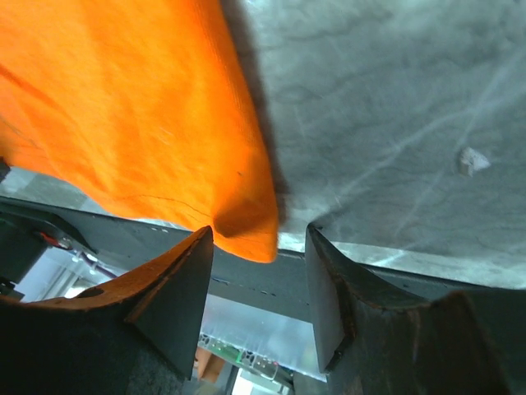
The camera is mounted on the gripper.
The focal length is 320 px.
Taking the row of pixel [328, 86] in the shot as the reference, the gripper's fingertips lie below it.
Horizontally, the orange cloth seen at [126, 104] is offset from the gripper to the left.
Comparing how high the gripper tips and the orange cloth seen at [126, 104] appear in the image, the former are lower.
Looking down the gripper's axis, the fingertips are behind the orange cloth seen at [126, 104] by 11 millimeters.
